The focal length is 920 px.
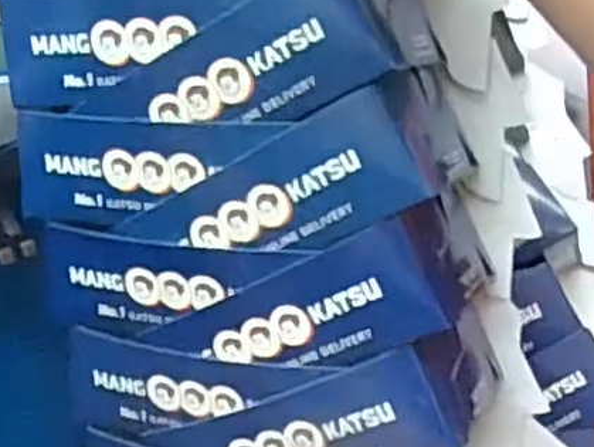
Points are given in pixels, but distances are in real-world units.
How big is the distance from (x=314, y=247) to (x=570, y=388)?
0.247m

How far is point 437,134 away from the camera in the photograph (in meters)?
0.484

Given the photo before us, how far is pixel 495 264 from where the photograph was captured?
51.8 centimetres

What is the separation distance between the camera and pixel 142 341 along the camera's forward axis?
0.487 m

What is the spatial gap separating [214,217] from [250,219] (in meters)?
0.019

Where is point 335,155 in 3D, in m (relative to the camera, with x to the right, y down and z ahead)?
(0.018, -0.031, 0.424)

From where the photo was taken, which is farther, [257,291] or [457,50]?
[457,50]

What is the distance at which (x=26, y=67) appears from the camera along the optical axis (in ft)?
1.543

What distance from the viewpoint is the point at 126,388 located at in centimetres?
49.8

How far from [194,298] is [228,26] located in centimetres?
13.7

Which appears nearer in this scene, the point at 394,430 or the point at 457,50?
the point at 394,430

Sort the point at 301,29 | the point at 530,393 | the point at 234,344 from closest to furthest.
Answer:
1. the point at 301,29
2. the point at 234,344
3. the point at 530,393

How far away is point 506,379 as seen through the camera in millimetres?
533

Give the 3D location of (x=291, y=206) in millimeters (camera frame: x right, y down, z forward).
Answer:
(-3, -8, 436)

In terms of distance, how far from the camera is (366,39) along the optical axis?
41.2 cm

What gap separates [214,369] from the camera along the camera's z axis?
474 mm

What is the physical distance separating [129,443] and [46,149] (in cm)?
16.6

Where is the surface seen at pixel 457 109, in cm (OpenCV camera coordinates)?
(8.9, -6.3, 50.8)

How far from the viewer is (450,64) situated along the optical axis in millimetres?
504

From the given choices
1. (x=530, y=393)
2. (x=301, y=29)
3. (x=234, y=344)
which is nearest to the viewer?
(x=301, y=29)

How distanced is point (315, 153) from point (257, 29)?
0.205 feet

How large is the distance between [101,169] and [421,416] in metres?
0.201

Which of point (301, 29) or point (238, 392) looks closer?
point (301, 29)
